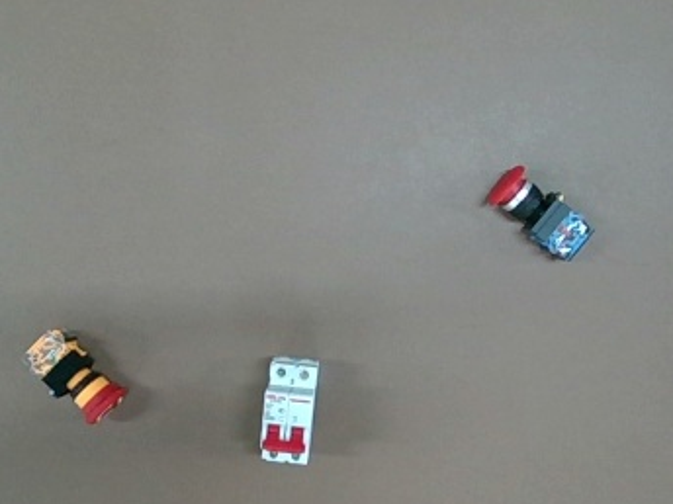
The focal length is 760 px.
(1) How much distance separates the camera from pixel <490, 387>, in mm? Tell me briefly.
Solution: In this image, the depth of pixel <490, 387> is roughly 608 millimetres.
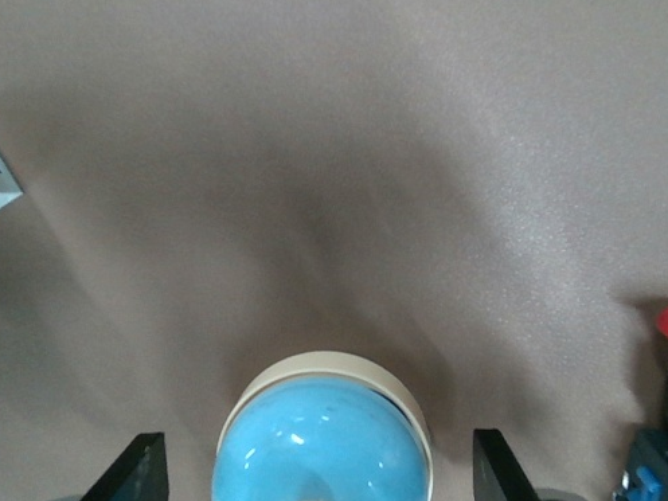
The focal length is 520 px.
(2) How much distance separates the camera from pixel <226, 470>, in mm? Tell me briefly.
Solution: In this image, the depth of pixel <226, 470> is roughly 132 millimetres.
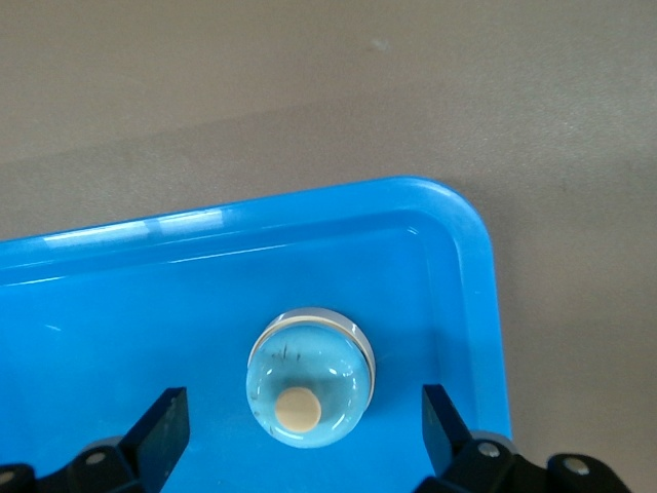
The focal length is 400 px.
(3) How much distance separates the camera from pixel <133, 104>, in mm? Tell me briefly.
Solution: In this image, the depth of pixel <133, 104> is roughly 204 millimetres.
